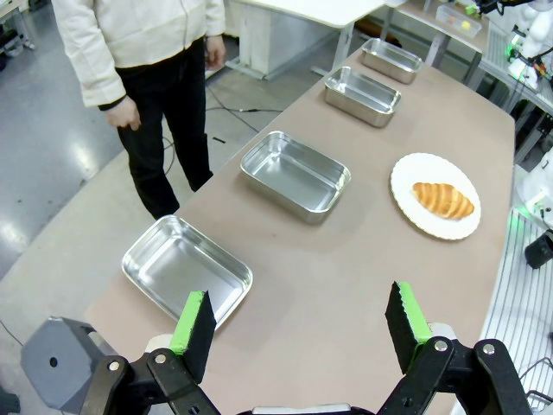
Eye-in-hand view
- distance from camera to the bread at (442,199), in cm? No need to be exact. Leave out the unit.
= 57
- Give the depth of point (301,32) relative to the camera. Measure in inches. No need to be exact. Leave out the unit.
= 87
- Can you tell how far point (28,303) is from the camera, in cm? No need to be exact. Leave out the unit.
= 123
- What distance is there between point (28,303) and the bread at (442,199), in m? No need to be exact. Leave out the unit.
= 1.84
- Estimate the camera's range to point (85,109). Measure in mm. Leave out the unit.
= 1989
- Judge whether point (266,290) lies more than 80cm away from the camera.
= No.
